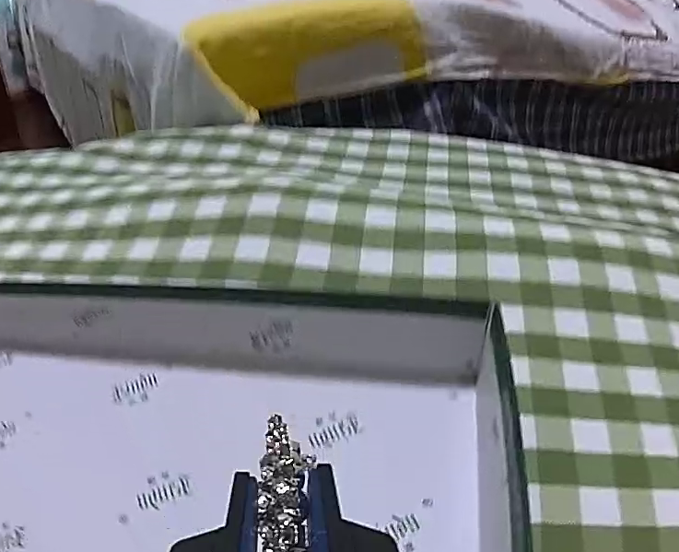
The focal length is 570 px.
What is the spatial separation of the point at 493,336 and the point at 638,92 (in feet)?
2.370

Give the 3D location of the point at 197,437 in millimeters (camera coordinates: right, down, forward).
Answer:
(-48, 54, 182)

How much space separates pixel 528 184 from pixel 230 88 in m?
0.234

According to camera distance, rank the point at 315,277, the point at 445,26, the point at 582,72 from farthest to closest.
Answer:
the point at 582,72
the point at 445,26
the point at 315,277

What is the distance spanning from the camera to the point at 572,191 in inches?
14.16

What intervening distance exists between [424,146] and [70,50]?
26.55 inches

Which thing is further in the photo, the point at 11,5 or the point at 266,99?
the point at 11,5

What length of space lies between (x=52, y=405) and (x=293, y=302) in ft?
0.334

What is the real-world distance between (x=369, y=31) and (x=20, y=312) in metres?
0.380

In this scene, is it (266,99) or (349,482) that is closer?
(349,482)

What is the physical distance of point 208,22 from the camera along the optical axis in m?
0.421

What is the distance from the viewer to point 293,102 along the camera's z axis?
1.514 ft

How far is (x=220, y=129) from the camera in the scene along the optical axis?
16.31 inches

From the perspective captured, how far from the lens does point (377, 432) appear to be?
0.183 m

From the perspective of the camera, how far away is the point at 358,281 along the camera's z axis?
251 mm

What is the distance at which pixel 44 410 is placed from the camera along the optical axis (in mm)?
190

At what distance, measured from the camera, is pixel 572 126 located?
0.669 m

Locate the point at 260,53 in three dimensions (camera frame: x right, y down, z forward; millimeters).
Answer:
(-60, -181, 430)

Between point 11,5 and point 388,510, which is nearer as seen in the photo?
point 388,510

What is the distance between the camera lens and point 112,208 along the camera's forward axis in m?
0.304

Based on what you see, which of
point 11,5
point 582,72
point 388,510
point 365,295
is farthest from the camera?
point 11,5

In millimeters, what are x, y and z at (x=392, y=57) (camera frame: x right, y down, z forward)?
(51, -198, 485)

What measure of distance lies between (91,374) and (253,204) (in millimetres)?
120
